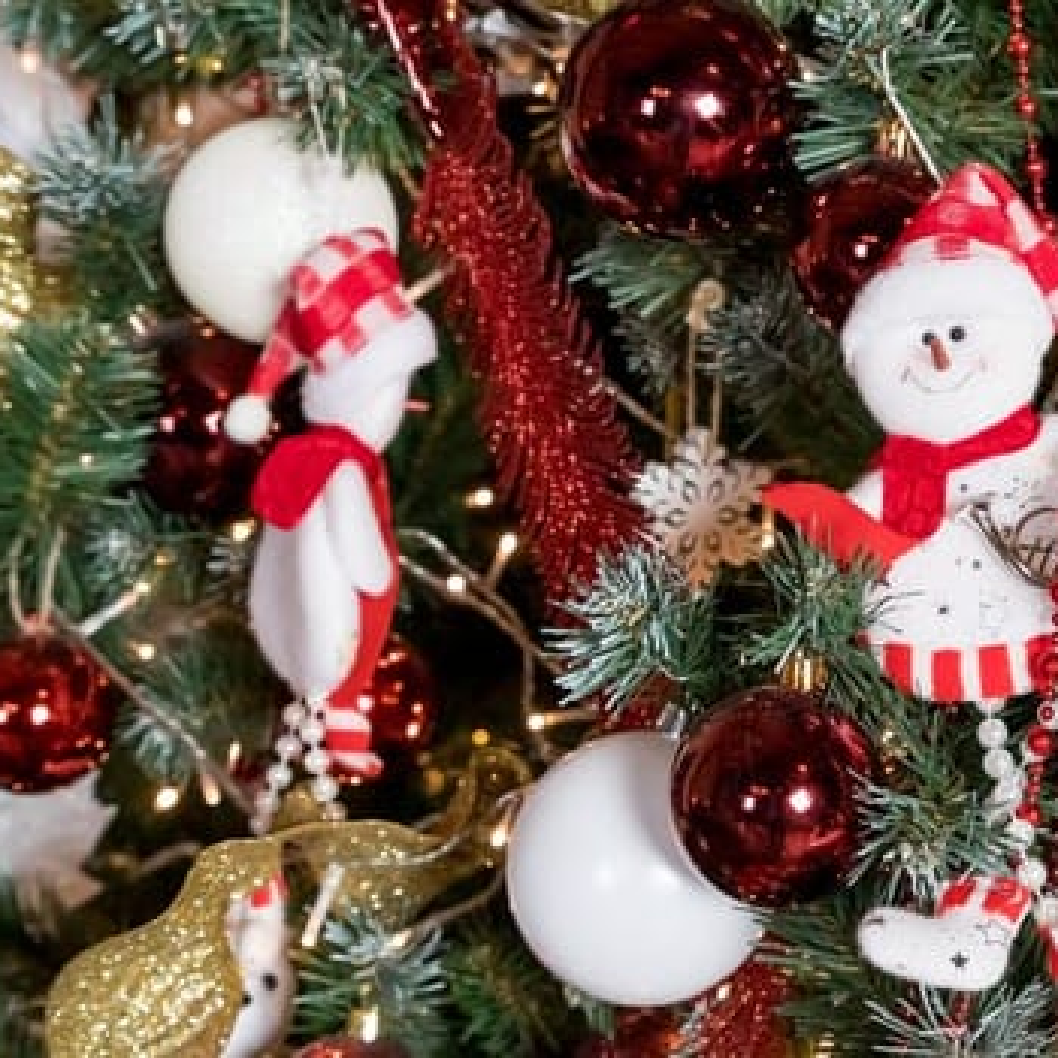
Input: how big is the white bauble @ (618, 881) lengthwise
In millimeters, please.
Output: around 77 millimeters
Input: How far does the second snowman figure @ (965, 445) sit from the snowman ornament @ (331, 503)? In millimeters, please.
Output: My estimate is 224 millimeters.
